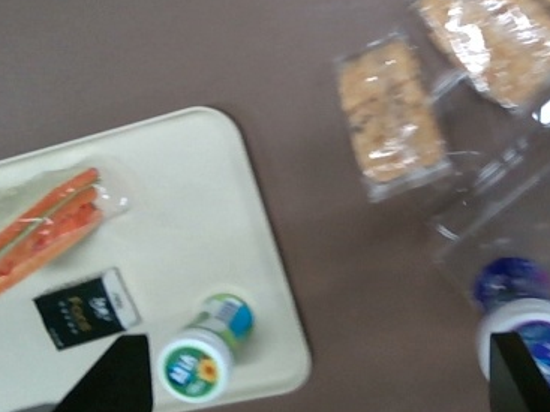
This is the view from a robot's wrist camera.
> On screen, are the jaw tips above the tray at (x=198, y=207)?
No
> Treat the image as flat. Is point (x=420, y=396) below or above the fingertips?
Below
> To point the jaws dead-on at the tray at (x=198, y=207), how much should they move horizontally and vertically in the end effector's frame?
Left by 13.4 cm, then down by 4.9 cm
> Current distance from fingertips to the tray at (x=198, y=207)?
About 37.0 cm
